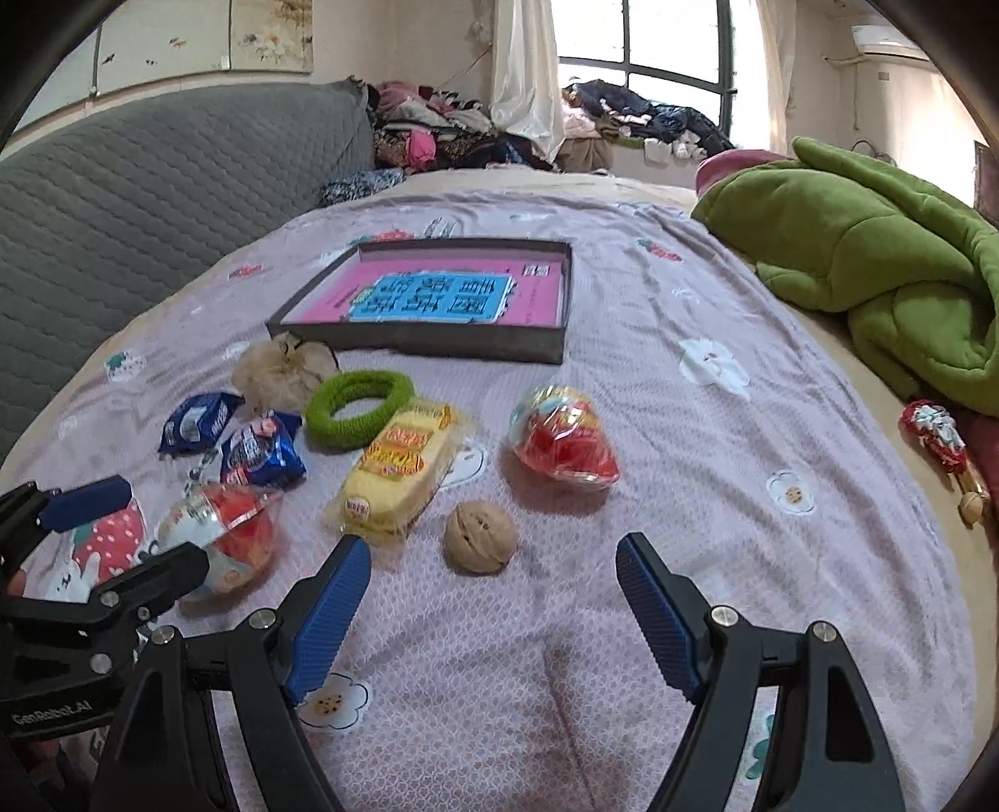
If the box drawn around the red-filled plastic egg at column 564, row 444 is expanded until it covers the yellow snack pack too, which vertical edge of the box stays where it was, the right or left one? right
Scanning the picture right to left like Arabic text, which would you reach first, the yellow snack pack or the red-filled plastic egg at column 564, row 444? the red-filled plastic egg
